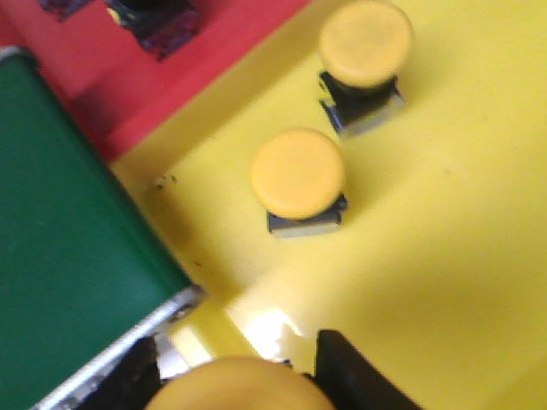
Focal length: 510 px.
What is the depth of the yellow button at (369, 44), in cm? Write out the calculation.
Physical size ≈ 3.7 cm
Endpoints: (319, 44), (411, 44)
Size in the image = 411 − 319 = 92 px
Distance from the camera = focal length × physical size ÷ size in the image = 510 × 3.7 ÷ 92 = 20.5 cm
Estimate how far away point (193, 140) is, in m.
0.286
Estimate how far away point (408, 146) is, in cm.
27.1
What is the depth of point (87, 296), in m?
0.217
